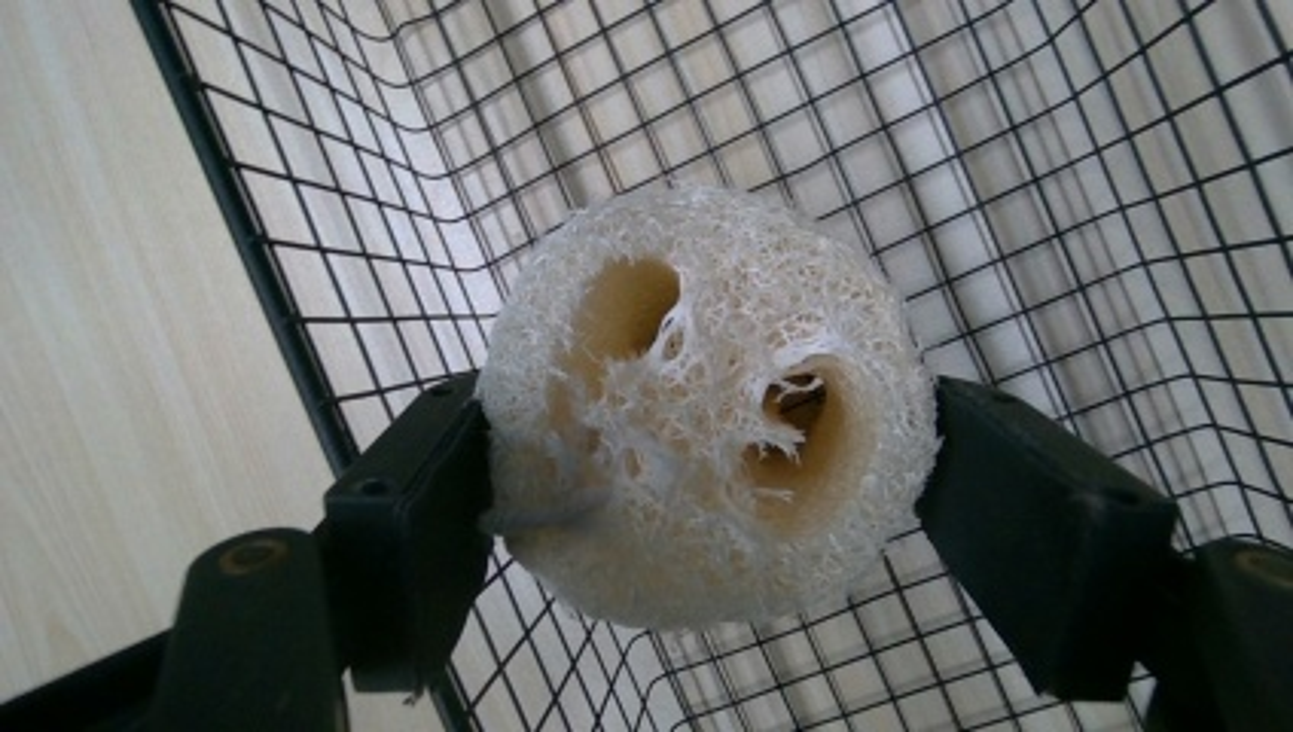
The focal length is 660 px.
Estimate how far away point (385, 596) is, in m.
0.067
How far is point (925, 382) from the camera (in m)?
0.076
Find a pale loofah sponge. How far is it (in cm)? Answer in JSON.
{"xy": [705, 388], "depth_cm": 7.3}
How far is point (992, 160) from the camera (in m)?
0.151
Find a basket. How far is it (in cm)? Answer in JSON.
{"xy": [1038, 144], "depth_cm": 14.9}
